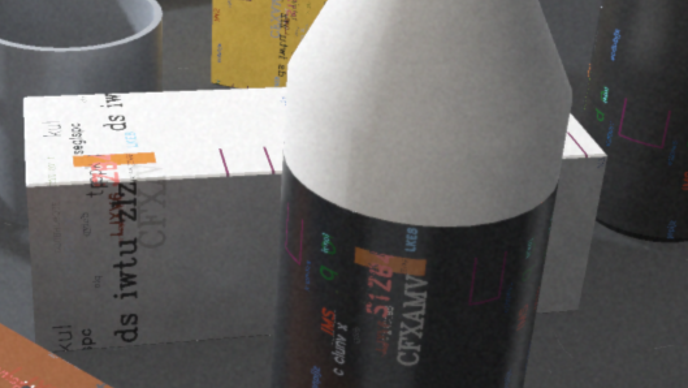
[request] Please report the distance between the lens and the jar at 684,50. Reply in plain English.
[reply] The camera is 19.3 inches from the jar at 684,50.
[request] Please report the distance between the lens and the spot at 260,298. Reply in plain English.
[reply] The camera is 17.8 inches from the spot at 260,298.
[request] Please report the distance between the lens and the spot at 164,255. Reply in plain English.
[reply] The camera is 17.1 inches from the spot at 164,255.
[request] Please report the distance between the lens and the spot at 295,189. Reply in plain English.
[reply] The camera is 12.0 inches from the spot at 295,189.
[request] Please report the distance between the lens and the spot at 66,12. Reply in plain English.
[reply] The camera is 21.5 inches from the spot at 66,12.
[request] Please report the distance between the lens and the spot at 531,59. Reply in plain English.
[reply] The camera is 11.3 inches from the spot at 531,59.
